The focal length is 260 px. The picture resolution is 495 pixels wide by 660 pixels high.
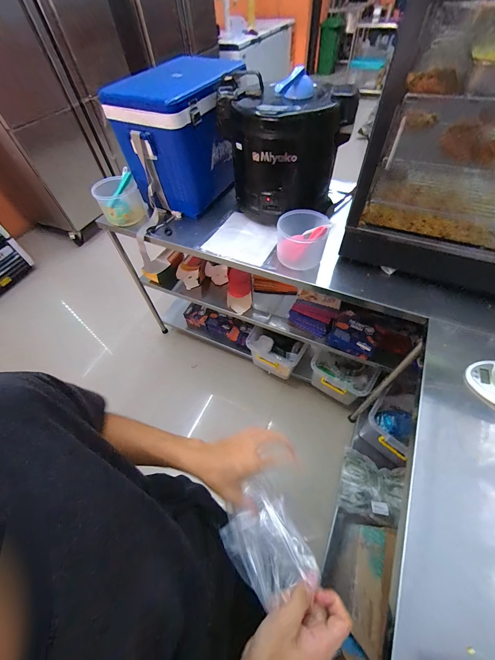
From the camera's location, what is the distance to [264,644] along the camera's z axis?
274 mm

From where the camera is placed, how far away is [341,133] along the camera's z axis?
804 mm

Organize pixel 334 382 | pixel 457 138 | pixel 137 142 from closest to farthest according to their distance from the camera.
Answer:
pixel 457 138 → pixel 137 142 → pixel 334 382

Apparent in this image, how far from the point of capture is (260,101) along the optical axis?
80.2 centimetres

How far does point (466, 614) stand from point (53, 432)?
4.727 feet

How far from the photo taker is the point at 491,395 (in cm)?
57.3

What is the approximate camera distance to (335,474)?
111.2cm

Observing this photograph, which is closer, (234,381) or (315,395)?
(315,395)

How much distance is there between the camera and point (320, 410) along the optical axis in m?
1.399

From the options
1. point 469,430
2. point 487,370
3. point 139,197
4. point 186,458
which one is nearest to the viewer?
point 186,458

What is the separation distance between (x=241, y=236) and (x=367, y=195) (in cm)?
44.7

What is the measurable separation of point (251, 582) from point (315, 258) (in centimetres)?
79.5

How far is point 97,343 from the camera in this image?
2478 millimetres

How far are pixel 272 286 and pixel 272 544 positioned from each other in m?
1.037

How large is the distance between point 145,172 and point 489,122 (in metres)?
1.086

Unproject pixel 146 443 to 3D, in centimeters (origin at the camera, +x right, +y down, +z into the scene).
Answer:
(-16.4, 18.6, 41.9)

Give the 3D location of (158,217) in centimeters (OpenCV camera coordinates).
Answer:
(-37.2, -46.8, 107.0)

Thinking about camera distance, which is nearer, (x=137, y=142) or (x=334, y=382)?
(x=137, y=142)

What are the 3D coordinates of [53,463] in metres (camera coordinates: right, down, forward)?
(-0.174, 0.120, 0.231)

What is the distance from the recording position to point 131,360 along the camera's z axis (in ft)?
6.115

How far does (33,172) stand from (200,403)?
2109 millimetres

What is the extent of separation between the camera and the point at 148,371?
1.808m

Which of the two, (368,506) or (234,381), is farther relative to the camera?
(234,381)
